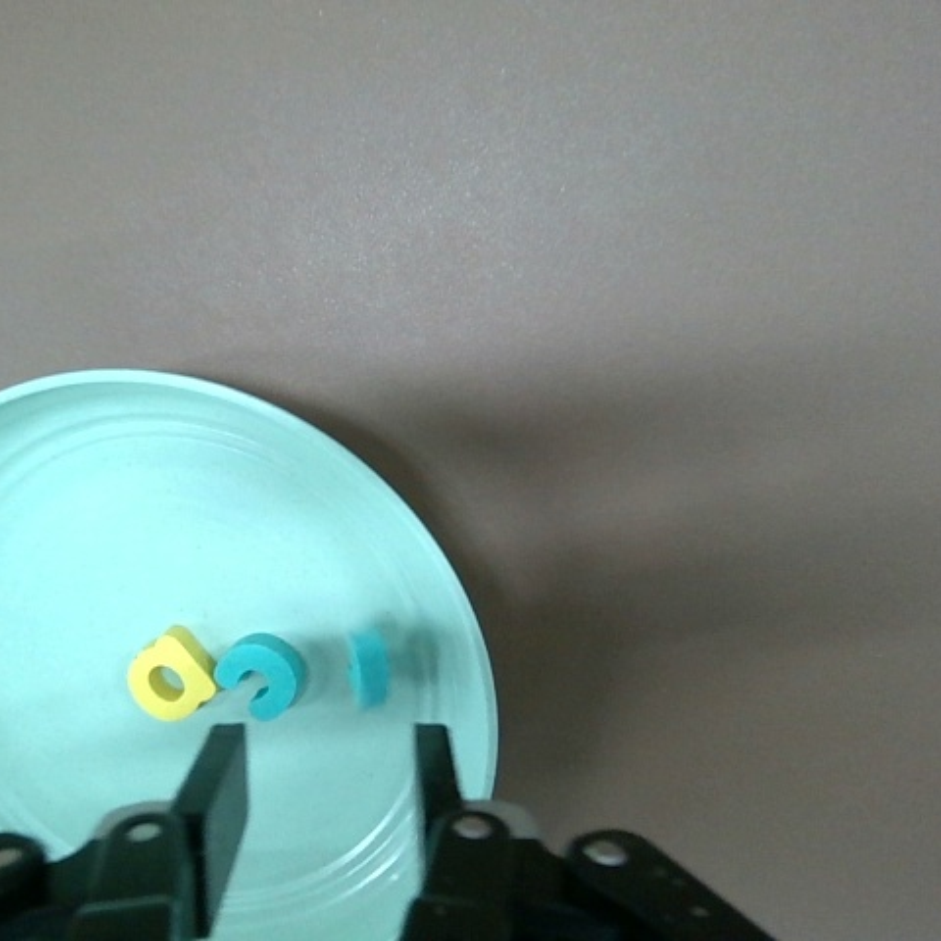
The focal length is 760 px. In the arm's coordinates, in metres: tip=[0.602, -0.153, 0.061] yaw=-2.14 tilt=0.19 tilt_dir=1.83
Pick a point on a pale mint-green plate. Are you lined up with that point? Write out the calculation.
Pale mint-green plate: at (83, 514)
Where the gripper would land: (363, 652)
Offset right in the picture ≈ -0.084 m
Offset up in the picture ≈ 0.039 m
Picture right, in the arm's axes = (cos(yaw), sin(yaw)) = (cos(-2.14), sin(-2.14)) = (-0.539, -0.842)
Picture up, in the arm's axes = (-sin(yaw), cos(yaw)) = (0.842, -0.539)
Move = offset right × picture right + offset up × picture up = -0.084 × (-0.539, -0.842) + 0.039 × (0.842, -0.539) = (0.078, 0.050) m
Goal = tip + move = (0.602, -0.153) + (0.078, 0.050) = (0.680, -0.103) m
Distance to move = √(0.078² + 0.050²) = 0.093 m
Lined up (within 0.02 m)? 0.093 ≥ 0.02, so no
